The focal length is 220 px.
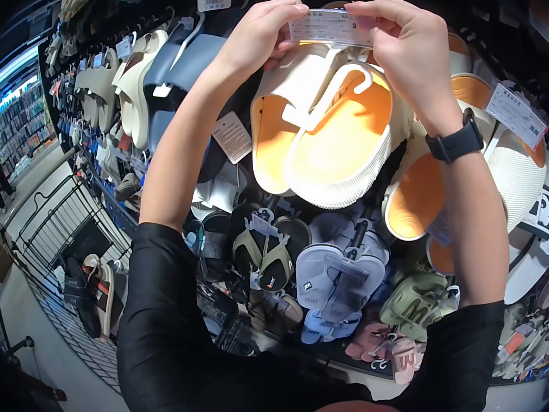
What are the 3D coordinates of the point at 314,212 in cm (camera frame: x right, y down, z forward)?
(9.4, 1.5, 49.6)

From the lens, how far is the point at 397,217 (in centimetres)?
29.6

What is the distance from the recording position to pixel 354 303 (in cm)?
49.3

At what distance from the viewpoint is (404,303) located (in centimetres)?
40.9

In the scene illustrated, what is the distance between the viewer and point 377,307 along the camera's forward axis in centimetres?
69.3

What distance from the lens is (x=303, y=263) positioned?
492 mm

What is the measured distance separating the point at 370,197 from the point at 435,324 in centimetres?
31.0

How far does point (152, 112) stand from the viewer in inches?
13.26

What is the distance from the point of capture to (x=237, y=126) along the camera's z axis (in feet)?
0.944

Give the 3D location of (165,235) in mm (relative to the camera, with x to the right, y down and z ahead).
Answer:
(-141, 38, 251)

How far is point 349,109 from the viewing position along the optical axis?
23.9 centimetres

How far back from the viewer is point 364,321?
690 mm

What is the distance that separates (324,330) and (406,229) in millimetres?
568

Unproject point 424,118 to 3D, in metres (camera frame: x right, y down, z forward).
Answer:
(0.128, -0.074, 0.140)

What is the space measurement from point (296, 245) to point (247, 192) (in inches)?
7.82
